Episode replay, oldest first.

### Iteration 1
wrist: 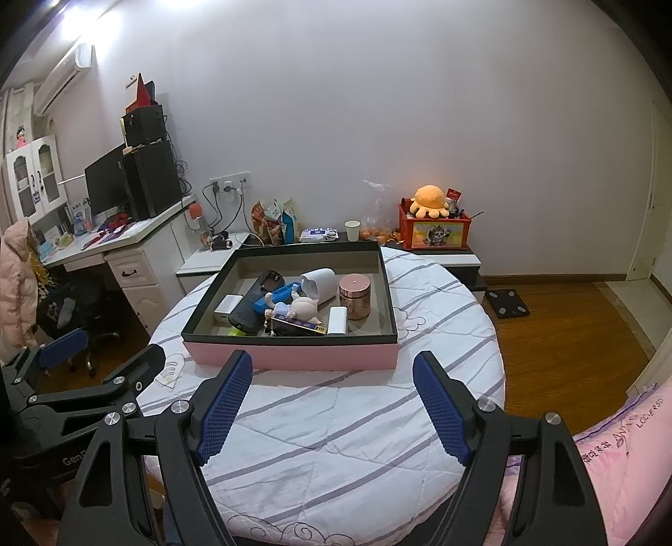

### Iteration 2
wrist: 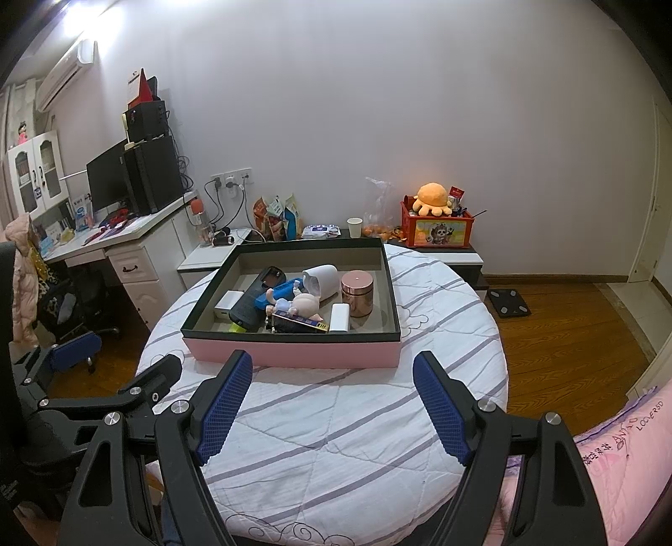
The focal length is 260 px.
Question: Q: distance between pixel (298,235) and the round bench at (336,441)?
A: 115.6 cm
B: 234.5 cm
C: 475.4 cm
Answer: A

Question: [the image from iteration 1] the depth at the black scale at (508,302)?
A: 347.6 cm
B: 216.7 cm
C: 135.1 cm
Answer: C

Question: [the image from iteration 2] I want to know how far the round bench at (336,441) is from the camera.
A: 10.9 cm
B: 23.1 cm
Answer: B

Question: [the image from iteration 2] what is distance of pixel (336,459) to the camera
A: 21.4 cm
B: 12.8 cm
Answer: A

